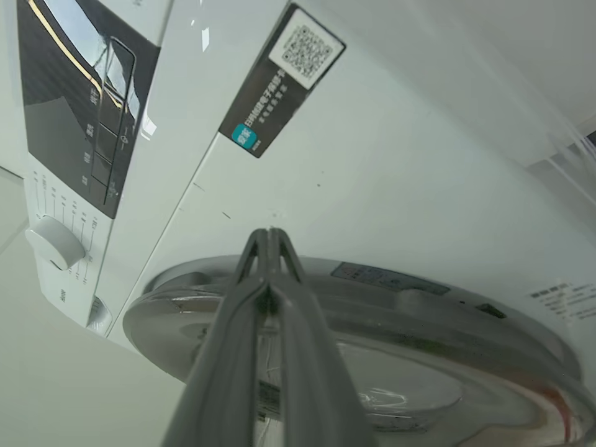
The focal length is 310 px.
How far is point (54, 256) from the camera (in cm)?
30.4
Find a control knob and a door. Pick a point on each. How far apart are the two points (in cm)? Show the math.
Control knob: pixel (55, 242), depth ≈ 30.1 cm
Door: pixel (428, 347), depth ≈ 18.2 cm
Difference in the image plane ≈ 30.7 cm
Depth difference = 30.1 − 18.2 = 11.9 cm
Total distance = √(difference in the image plane² + depth difference²) = √(30.7² + 11.9²) = 32.9 cm
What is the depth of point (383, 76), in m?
0.130
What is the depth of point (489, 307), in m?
0.202
